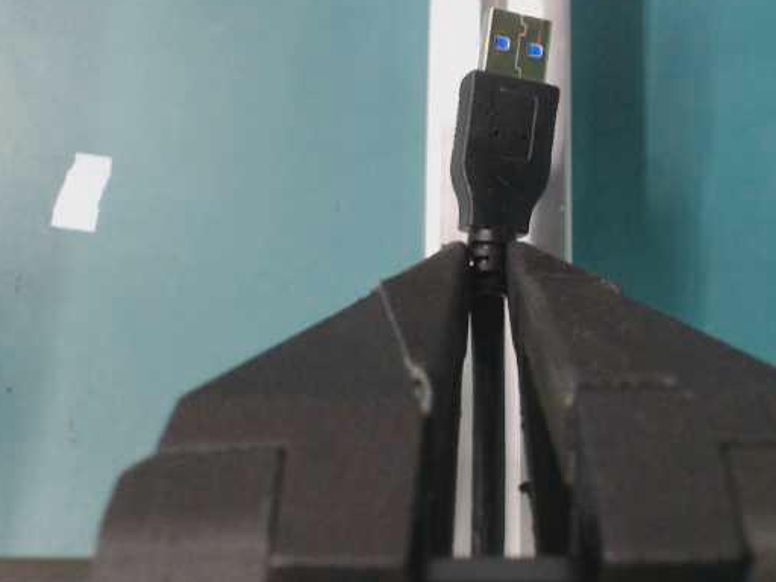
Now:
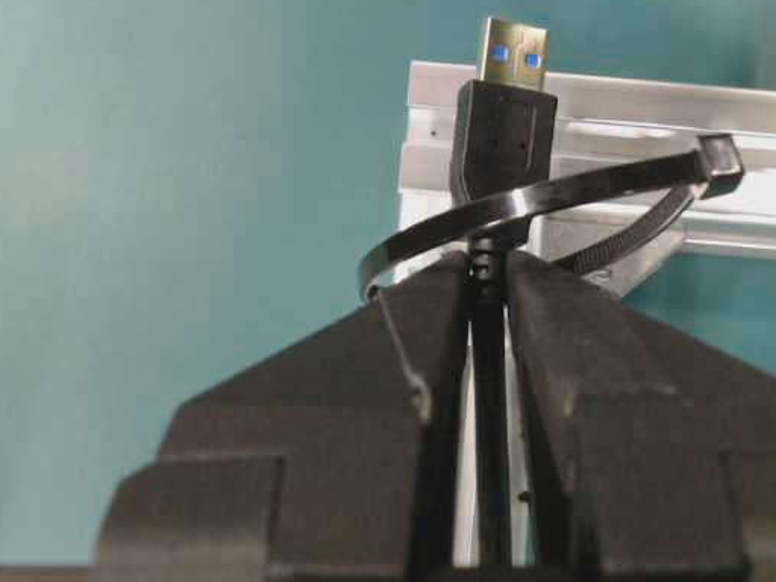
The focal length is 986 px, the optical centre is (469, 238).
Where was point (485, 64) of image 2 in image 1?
moved
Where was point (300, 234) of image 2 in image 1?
out of view
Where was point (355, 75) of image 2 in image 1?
out of view
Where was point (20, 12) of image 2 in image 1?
out of view
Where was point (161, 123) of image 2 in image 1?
out of view
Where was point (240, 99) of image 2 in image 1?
out of view
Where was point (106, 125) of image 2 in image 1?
out of view
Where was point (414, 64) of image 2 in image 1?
out of view
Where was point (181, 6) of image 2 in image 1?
out of view
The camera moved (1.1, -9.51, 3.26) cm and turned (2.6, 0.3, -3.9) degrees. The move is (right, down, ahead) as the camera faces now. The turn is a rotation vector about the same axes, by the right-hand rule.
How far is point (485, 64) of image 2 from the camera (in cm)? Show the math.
Same point in image 1: it moved, so can't triangulate
Depth by eye ~ 16.5 cm
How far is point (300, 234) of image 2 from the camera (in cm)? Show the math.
Same point in image 1: out of view, so can't triangulate
Depth by eye ~ 21.8 cm
